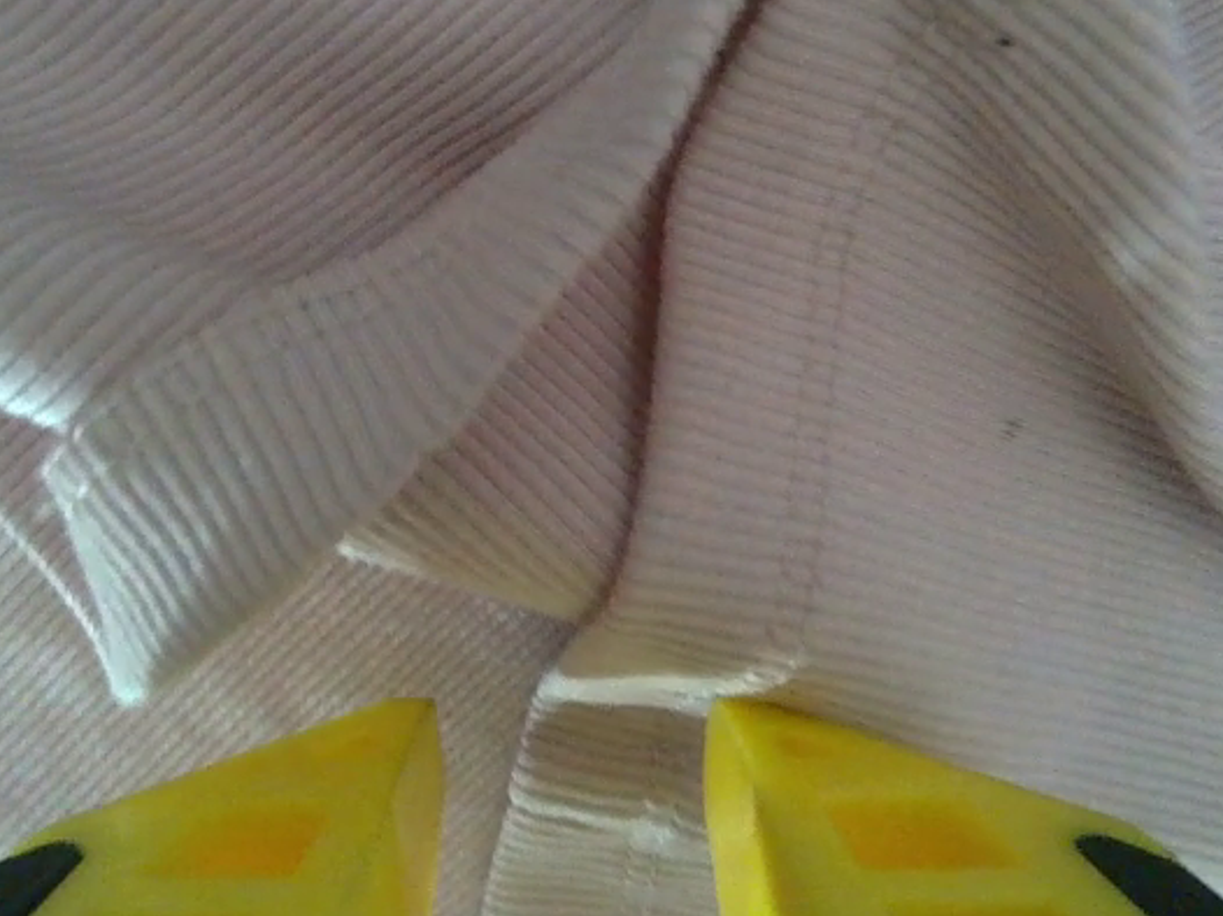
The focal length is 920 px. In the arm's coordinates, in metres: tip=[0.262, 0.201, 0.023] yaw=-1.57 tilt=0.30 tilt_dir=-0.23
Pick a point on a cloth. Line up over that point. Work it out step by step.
Cloth: pixel (394, 270)
Going straight down, the gripper lands at: (565, 709)
Gap right in the picture ≈ -0.015 m
Gap up in the picture ≈ 0.049 m
Picture right, in the arm's axes = (cos(yaw), sin(yaw)) = (cos(-1.57), sin(-1.57)) = (0.001, -1.000)
Picture up, in the arm's axes = (-sin(yaw), cos(yaw)) = (1.000, 0.001)
Move = gap right × picture right + gap up × picture up = -0.015 × (0.001, -1.000) + 0.049 × (1.000, 0.001) = (0.049, 0.015) m
Goal = tip + move = (0.262, 0.201) + (0.049, 0.015) = (0.311, 0.216) m
Length of the move = √(0.049² + 0.015²) = 0.051 m
Lined up before moving (within 0.02 m)? 0.051 ≥ 0.02, so no
